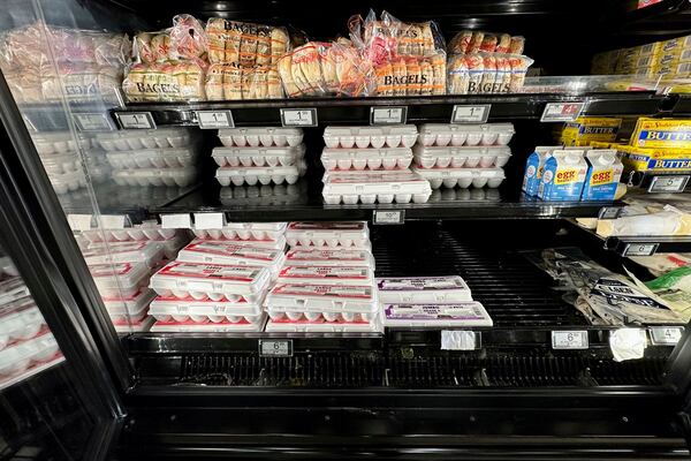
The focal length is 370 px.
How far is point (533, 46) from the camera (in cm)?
113.5
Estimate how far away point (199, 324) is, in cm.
97.0
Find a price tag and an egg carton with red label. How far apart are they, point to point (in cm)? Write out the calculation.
Price tag: at (561, 112), depth ≈ 80.9 cm
Egg carton with red label: at (211, 281), depth ≈ 93.5 cm
Difference in the image plane ≈ 90.6 cm
Depth difference = 93.5 - 80.9 = 12.6 cm
Straight-line distance = √(difference in the image plane² + depth difference²) = √(90.6² + 12.6²) = 91.5 cm
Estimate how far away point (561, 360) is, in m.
1.007
